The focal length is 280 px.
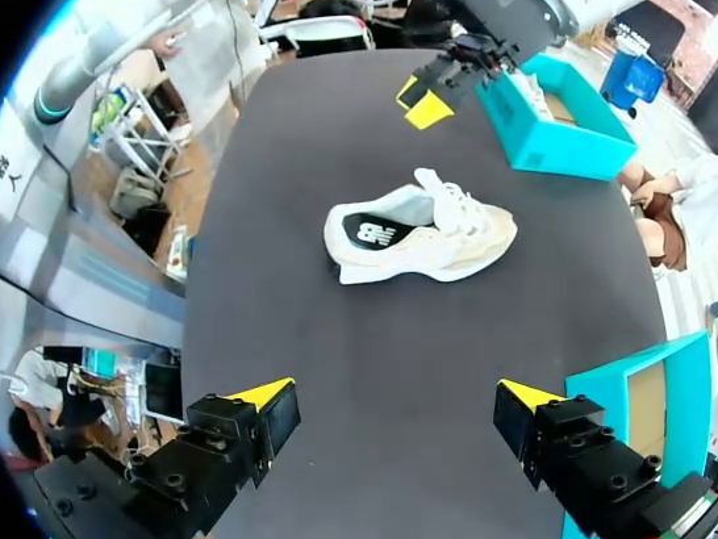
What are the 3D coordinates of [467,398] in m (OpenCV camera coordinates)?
(0.149, 0.183, 0.338)

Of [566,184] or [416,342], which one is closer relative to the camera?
[416,342]

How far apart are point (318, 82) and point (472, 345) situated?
0.765m

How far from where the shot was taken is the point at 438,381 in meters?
0.353

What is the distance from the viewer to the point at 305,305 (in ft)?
1.368

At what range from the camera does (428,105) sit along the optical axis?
22.7 cm

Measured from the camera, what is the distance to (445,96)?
0.213m

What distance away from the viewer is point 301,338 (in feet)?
1.310

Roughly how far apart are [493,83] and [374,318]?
575 millimetres

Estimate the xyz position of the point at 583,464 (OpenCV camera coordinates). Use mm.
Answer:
(53, 48, 37)

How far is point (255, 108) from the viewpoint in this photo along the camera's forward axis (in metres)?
0.642

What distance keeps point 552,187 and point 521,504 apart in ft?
1.961

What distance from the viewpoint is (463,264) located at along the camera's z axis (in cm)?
37.5

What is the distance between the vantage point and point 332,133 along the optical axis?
1.820 feet

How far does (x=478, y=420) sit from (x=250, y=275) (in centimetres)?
42.4

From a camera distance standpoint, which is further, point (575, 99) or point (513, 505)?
point (575, 99)

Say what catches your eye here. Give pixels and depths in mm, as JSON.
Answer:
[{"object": "shoe", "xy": [418, 237], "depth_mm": 320}]
